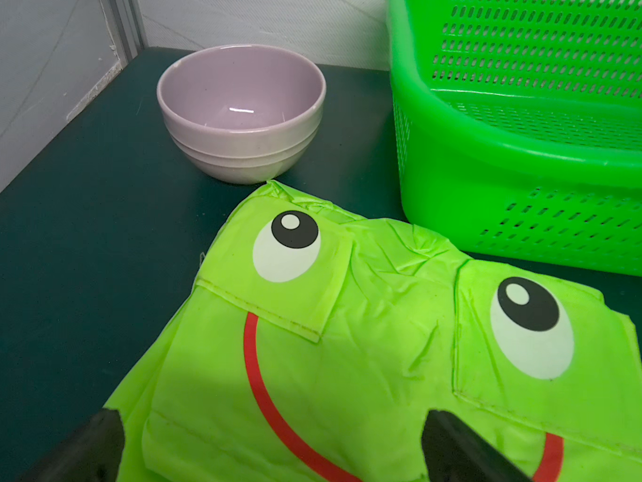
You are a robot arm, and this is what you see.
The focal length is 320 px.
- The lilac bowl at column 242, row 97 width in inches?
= 3.9
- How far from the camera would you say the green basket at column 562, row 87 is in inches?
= 12.0
